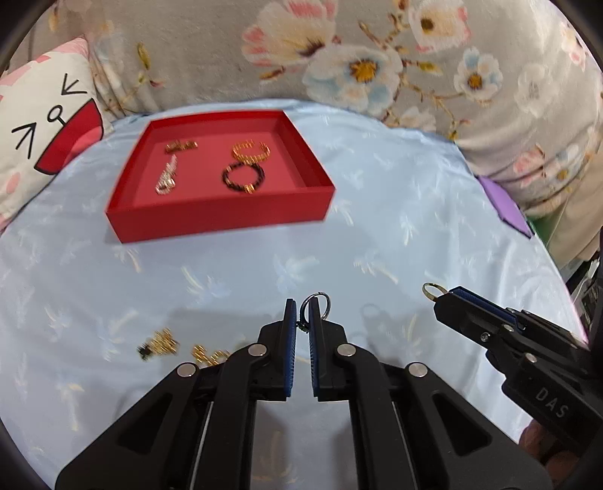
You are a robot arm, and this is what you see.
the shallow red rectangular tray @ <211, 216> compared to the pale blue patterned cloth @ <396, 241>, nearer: The shallow red rectangular tray.
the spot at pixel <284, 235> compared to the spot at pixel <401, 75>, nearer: The spot at pixel <284, 235>.
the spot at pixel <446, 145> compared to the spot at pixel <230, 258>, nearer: The spot at pixel <230, 258>.
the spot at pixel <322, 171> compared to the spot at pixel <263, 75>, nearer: The spot at pixel <322, 171>.
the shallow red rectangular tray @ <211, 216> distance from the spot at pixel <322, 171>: 14 cm.
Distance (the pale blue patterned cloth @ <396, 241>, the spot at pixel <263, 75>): 42 cm.
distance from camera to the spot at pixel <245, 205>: 22 cm.
